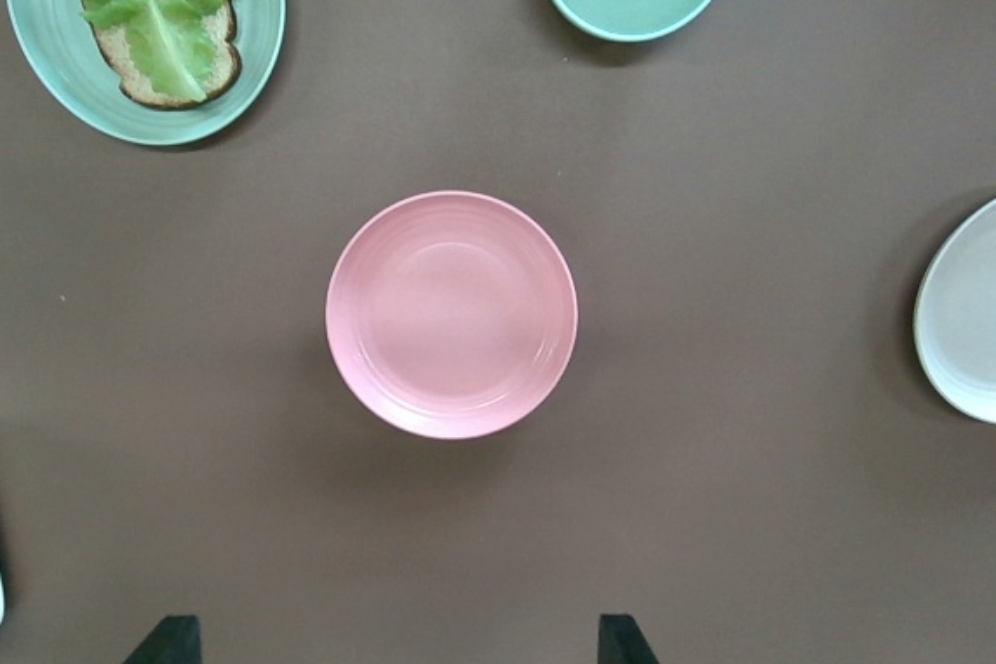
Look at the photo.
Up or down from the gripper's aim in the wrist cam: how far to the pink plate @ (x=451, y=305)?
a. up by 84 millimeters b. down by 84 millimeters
a

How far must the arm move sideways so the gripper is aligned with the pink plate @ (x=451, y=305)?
Right by 16 millimeters.

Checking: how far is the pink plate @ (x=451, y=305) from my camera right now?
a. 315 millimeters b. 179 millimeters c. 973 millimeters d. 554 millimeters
d

